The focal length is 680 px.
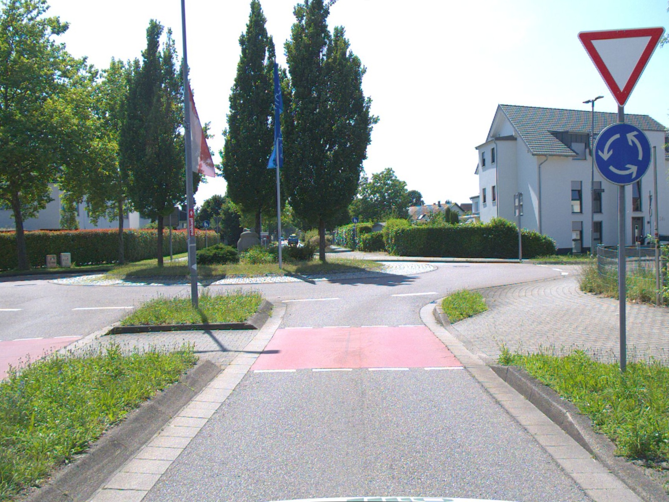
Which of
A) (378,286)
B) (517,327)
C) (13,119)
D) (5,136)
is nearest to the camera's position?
(517,327)

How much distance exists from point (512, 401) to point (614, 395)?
38.1 inches

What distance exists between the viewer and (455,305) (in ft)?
45.1

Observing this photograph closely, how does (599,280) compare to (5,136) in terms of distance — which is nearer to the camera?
(599,280)

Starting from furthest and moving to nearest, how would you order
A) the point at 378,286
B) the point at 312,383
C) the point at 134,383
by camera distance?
1. the point at 378,286
2. the point at 312,383
3. the point at 134,383

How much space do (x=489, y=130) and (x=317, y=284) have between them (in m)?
37.2

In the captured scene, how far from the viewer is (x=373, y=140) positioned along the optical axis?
1109 inches

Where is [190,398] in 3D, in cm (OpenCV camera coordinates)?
(-142, 138, 672)

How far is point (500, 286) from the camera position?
1942cm

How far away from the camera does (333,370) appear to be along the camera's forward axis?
26.6 ft

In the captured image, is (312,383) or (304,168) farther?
(304,168)

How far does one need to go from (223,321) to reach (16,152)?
25.6 metres

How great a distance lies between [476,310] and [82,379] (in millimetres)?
8681

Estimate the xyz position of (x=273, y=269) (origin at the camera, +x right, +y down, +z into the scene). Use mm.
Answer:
(-2320, 664, 25881)

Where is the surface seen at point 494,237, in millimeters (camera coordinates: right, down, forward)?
(10296, -837, 43101)

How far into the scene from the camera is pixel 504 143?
5078cm

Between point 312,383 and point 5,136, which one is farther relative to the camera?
point 5,136

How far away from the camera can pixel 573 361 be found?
7.11 meters

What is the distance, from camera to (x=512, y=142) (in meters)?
50.8

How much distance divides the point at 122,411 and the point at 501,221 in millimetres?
39580

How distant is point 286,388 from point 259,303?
8024 mm

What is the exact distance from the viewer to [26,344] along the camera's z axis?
37.8ft

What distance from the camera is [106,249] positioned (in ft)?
172
